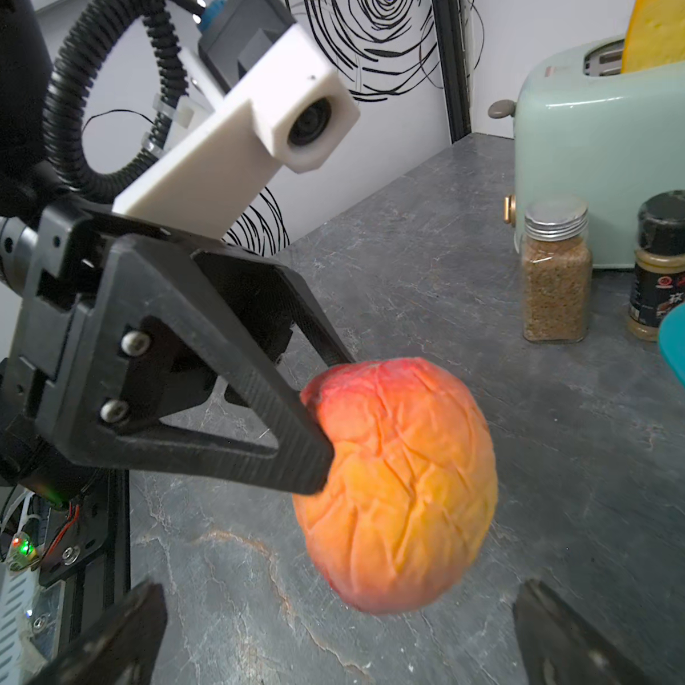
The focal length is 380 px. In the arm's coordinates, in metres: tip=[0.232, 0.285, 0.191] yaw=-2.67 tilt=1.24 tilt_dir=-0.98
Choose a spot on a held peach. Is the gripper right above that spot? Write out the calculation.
Held peach: at (399, 483)
Spot straight below the gripper: (351, 566)
Error right in the picture ≈ 0.017 m
Error up in the picture ≈ 0.013 m
Picture right, in the arm's axes = (cos(yaw), sin(yaw)) = (cos(-2.67), sin(-2.67)) = (-0.891, -0.454)
Picture up, in the arm's axes = (-sin(yaw), cos(yaw)) = (0.454, -0.891)
Move = error right × picture right + error up × picture up = 0.017 × (-0.891, -0.454) + 0.013 × (0.454, -0.891) = (-0.009, -0.019) m
Target = tip + move = (0.232, 0.285) + (-0.009, -0.019) = (0.223, 0.266) m
Length of the move = √((-0.009)² + (-0.019)²) = 0.021 m
Lined up (within 0.02 m)? 0.021 ≥ 0.02, so no
